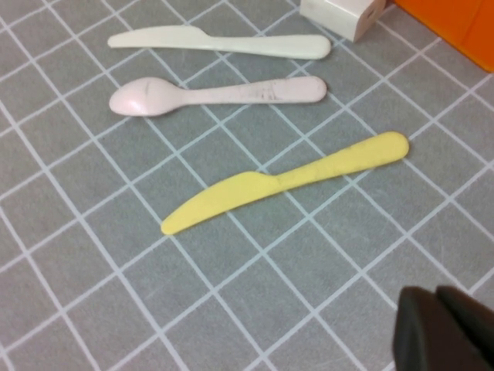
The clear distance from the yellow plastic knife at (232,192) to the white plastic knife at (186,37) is 8.1 centimeters.
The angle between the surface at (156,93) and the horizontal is 14 degrees.
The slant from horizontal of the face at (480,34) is 90 degrees.
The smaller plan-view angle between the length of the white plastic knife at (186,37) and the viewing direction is 78 degrees.
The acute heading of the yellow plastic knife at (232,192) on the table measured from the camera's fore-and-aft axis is 76 degrees.
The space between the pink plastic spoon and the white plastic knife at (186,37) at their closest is 2.2 centimeters.
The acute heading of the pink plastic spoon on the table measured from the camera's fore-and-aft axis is 88 degrees.
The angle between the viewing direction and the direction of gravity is 27 degrees.
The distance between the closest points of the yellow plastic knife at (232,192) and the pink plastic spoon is 4.4 centimeters.
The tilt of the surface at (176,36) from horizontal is 1 degree.
